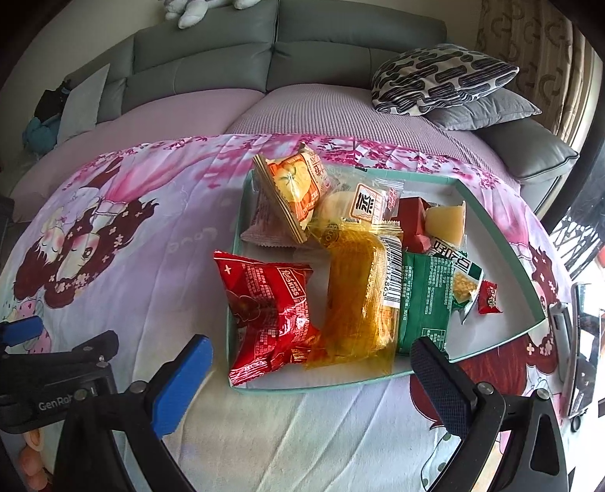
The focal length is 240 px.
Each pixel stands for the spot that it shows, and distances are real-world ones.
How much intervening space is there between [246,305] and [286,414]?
0.08 meters

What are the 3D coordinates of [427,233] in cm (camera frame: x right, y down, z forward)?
(11.8, -1.4, 20.4)

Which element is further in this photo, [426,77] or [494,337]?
[426,77]

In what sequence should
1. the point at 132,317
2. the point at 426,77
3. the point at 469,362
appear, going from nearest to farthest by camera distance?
the point at 469,362
the point at 132,317
the point at 426,77

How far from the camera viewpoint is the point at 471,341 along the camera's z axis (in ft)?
0.52

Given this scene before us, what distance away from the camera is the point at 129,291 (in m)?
0.19

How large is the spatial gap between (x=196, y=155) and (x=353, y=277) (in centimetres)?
34.6

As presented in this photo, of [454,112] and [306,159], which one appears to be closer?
[306,159]

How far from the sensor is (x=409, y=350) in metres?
0.14

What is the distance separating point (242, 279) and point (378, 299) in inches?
3.23

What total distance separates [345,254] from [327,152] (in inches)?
10.05

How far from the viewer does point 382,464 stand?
0.10m

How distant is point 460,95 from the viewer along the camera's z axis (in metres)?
0.41

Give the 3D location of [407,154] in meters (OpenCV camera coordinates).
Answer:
(0.188, -0.170, 0.381)

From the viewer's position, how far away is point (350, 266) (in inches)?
5.72

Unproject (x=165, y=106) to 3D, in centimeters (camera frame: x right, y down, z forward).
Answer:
(-49.7, -51.8, 65.8)

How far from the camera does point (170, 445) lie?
4.11 inches

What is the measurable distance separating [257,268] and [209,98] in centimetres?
81.2

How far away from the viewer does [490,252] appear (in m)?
0.23

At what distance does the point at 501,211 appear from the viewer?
0.29 m

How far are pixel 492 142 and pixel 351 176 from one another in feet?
2.12

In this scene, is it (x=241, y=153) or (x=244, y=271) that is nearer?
(x=244, y=271)

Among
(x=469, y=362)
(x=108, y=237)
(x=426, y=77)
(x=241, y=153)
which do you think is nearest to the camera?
(x=469, y=362)
